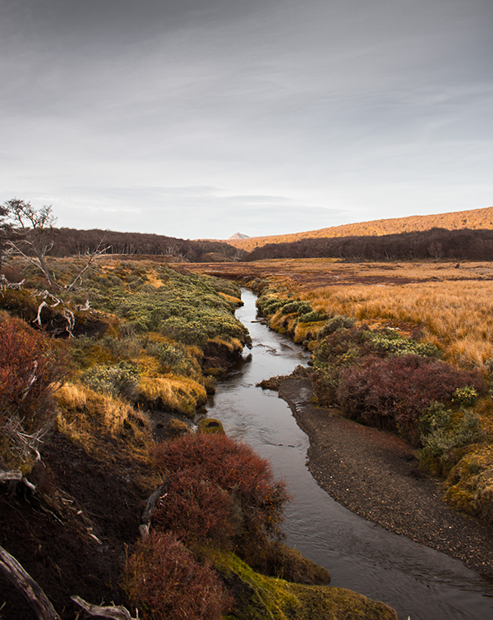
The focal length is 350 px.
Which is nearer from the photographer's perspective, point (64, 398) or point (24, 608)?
point (24, 608)

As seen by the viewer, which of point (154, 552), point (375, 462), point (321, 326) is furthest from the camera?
point (321, 326)

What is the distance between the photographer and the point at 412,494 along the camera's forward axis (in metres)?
8.15

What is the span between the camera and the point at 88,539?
4.61 metres

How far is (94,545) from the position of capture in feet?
15.0

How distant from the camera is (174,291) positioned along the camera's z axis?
103 feet

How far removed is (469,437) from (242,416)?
6954 millimetres

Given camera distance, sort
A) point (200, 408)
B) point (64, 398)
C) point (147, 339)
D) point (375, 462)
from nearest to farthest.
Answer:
point (64, 398) < point (375, 462) < point (200, 408) < point (147, 339)

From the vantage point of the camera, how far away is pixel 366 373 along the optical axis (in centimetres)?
1241

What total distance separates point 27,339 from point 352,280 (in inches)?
1709

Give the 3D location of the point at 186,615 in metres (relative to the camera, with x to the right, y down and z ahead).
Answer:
(-0.64, 3.26, 3.78)

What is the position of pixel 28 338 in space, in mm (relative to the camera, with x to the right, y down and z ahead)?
(-3641, 480, 5910)

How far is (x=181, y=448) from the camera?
710 cm

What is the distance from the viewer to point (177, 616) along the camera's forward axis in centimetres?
382

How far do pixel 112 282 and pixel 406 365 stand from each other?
77.7 ft

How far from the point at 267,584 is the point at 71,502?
3.09m

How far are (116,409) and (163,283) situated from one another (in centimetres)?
2934

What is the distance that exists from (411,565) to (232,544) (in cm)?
338

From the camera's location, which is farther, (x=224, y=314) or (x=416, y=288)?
(x=416, y=288)

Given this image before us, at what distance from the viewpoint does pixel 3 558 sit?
10.9ft

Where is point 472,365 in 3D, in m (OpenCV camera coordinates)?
(7.76, 1.89, 12.18)

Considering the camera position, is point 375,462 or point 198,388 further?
point 198,388

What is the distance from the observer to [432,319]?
58.8ft
